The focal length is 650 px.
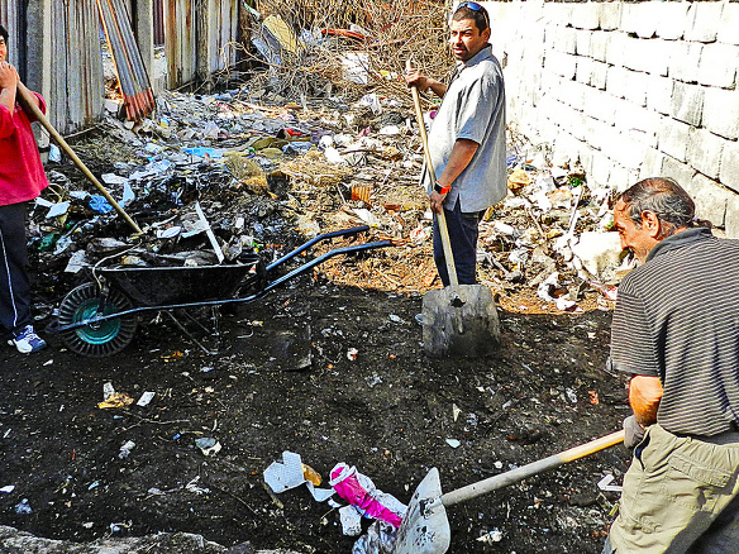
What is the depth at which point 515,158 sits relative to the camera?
7.75 meters

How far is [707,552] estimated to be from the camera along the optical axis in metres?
2.44

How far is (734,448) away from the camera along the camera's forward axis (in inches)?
86.2

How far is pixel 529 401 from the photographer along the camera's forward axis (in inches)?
156

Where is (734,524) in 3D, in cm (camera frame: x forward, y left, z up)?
(237, -119, -81)

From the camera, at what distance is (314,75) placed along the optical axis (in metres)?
12.2

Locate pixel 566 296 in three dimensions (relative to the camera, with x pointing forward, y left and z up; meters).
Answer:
(5.16, -1.47, -0.13)

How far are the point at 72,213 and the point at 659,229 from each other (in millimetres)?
4927

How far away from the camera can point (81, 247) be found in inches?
200

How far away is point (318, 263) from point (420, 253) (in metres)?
1.00

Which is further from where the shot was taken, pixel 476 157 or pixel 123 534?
pixel 476 157

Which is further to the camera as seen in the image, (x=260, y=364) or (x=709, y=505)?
(x=260, y=364)

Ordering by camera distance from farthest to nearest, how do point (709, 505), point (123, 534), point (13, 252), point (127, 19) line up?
point (127, 19), point (13, 252), point (123, 534), point (709, 505)

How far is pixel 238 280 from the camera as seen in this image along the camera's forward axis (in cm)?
399

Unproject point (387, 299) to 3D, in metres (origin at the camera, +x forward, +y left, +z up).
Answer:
(5.02, -0.13, -0.16)

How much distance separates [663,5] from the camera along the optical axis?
4893mm

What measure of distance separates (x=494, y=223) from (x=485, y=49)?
7.83 ft

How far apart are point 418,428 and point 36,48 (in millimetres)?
5518

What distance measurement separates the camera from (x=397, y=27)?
10.7 m

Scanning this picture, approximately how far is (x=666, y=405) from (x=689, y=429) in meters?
0.10

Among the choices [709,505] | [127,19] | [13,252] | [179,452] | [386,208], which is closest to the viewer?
[709,505]

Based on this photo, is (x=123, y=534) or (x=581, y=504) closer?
(x=123, y=534)

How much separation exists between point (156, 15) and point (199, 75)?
88.5 inches
